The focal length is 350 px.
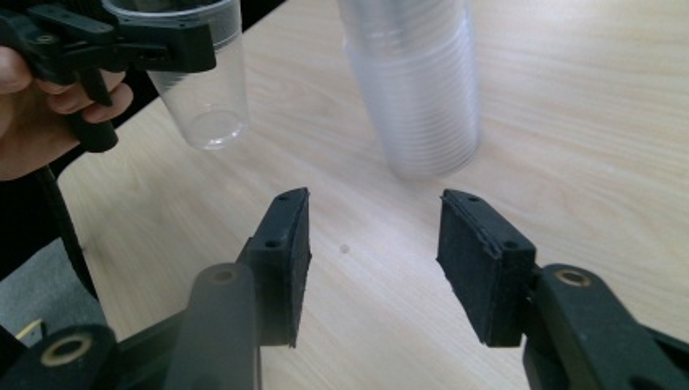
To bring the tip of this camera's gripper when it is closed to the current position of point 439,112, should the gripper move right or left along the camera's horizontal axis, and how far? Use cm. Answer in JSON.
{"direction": "right", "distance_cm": 4.6}

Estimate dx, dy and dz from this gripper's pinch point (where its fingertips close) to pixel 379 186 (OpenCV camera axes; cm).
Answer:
(1.6, -1.3, 14.0)

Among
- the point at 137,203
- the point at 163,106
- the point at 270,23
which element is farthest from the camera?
the point at 270,23

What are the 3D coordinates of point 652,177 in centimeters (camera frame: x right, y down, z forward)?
(16.7, -0.9, 19.0)

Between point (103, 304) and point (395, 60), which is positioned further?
point (103, 304)

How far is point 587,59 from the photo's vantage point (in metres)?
0.260

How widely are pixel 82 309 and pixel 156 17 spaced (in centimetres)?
154.3

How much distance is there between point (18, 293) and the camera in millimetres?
1498

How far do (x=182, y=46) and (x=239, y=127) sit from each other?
0.067 metres

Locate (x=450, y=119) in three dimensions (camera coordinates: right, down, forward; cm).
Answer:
(6.3, -4.4, 20.9)

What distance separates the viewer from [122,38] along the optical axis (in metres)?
0.169

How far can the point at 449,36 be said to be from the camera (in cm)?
17.6

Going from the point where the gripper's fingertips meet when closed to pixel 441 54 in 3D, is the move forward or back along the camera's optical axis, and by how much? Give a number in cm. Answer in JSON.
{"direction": "forward", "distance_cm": 6.7}

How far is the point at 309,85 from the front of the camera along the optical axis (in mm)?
371

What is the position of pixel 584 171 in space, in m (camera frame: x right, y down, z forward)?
(0.141, -0.014, 0.205)

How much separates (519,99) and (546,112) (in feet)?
0.077

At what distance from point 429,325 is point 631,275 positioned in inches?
3.82

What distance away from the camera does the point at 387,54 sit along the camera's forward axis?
0.583ft

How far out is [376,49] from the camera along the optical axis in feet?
0.589

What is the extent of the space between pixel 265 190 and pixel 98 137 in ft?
0.398

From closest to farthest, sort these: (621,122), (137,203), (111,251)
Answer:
(621,122) < (111,251) < (137,203)

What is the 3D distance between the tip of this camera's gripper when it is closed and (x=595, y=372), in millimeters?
72

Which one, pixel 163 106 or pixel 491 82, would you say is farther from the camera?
pixel 163 106

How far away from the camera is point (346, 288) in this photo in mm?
211

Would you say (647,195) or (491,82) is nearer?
(647,195)

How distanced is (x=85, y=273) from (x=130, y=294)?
8.0 cm

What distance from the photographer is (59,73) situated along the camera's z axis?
0.163 m
